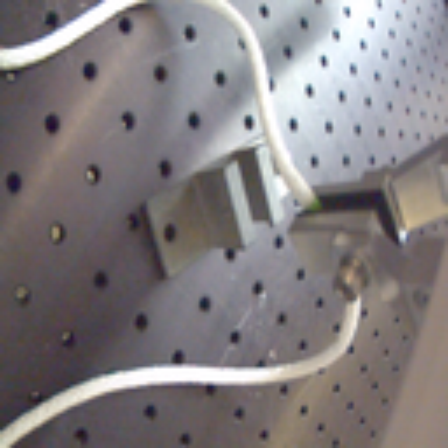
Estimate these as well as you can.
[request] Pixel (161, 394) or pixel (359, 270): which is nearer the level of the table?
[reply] Pixel (161, 394)
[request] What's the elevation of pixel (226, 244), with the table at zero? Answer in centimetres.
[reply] 1.6 cm
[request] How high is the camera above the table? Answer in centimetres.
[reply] 15.4 cm
